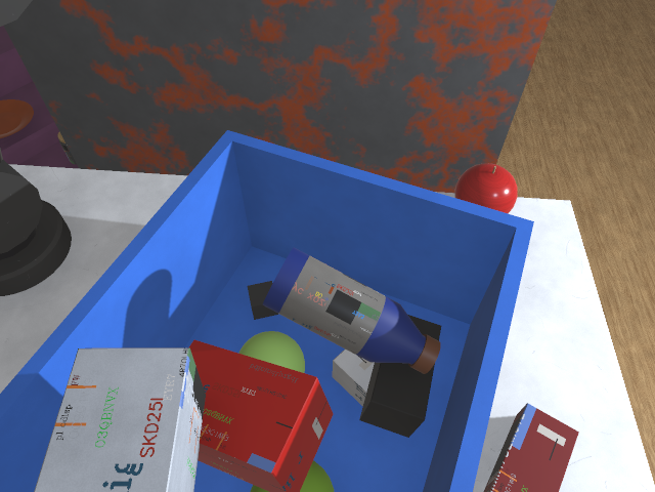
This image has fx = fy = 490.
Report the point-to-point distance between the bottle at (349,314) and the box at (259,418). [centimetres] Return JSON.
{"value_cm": 10.1}
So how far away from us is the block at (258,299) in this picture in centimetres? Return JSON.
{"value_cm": 53.4}
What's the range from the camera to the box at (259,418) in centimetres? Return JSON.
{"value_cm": 35.5}
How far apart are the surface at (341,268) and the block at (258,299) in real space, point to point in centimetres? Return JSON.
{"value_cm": 10.2}
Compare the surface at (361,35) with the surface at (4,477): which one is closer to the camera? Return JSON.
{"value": "surface at (4,477)"}
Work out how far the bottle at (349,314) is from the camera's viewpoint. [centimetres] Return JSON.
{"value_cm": 38.3}
